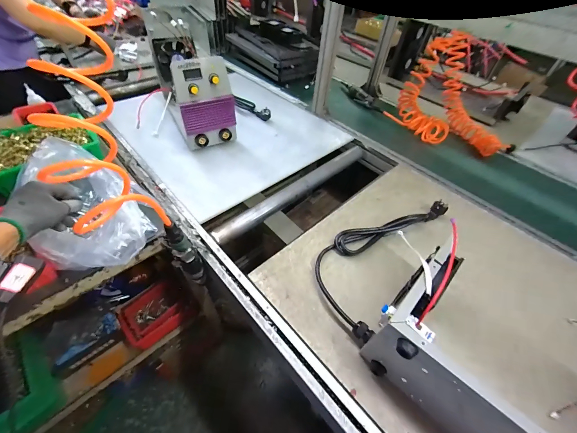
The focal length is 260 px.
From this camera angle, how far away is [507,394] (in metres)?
0.436

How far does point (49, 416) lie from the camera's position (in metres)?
0.666

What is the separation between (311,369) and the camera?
441mm

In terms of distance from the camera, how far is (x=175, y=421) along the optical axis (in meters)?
0.980

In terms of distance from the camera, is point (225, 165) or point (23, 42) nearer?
point (225, 165)

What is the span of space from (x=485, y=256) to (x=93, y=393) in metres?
1.109

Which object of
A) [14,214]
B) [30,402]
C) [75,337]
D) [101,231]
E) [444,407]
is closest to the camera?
[14,214]

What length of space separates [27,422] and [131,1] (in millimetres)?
2159

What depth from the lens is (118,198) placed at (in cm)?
33.3

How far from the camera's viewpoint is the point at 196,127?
0.754 meters

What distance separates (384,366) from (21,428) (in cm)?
83.7

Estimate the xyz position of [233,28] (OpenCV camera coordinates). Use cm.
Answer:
(-28.4, -97.1, 134.3)

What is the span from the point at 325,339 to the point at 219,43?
1.502m

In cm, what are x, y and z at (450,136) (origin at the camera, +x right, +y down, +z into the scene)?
(62.9, -31.1, 101.1)

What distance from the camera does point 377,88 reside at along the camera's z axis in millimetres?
1166

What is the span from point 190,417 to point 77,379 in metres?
0.446

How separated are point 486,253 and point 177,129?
3.209 feet

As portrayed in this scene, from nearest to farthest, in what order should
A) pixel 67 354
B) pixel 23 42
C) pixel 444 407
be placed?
pixel 444 407 < pixel 67 354 < pixel 23 42

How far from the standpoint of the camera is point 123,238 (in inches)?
21.60

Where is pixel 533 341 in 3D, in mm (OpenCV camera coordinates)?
(469, 239, 498)

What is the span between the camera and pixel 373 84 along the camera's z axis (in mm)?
1135

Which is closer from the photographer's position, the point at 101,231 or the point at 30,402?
the point at 101,231

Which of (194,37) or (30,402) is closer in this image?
(30,402)
